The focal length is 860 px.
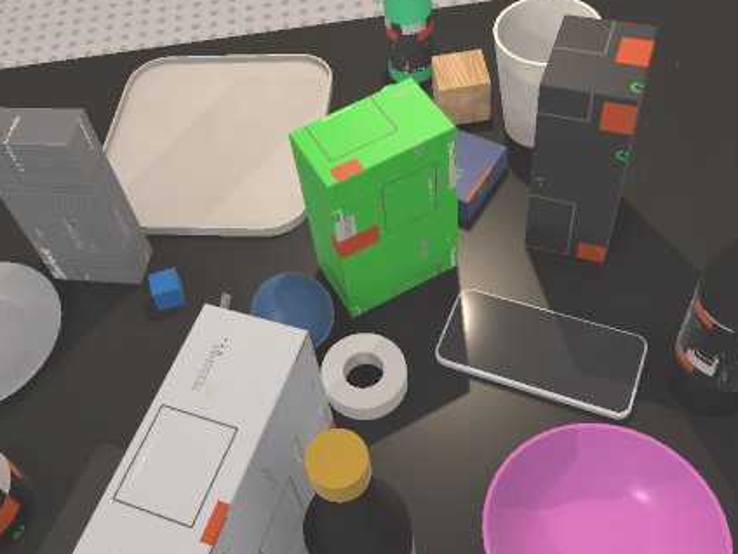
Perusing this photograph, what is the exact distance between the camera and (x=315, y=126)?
2.030 ft

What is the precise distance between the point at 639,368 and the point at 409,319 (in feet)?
0.593

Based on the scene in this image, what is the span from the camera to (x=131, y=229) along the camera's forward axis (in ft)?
2.400

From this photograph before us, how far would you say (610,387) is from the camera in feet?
2.148

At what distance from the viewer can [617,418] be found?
64.7cm

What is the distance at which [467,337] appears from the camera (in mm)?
690

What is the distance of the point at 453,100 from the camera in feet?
2.657

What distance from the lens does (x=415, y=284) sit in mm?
730

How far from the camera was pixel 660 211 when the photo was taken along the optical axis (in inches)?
29.70

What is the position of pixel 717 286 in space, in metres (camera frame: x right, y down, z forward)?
(0.213, 0.006, 0.541)

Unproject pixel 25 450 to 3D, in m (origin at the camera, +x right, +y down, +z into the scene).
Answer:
(-0.276, 0.139, 0.674)

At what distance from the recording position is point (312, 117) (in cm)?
85.7

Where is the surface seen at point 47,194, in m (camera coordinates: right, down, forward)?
(-0.255, -0.066, 0.665)
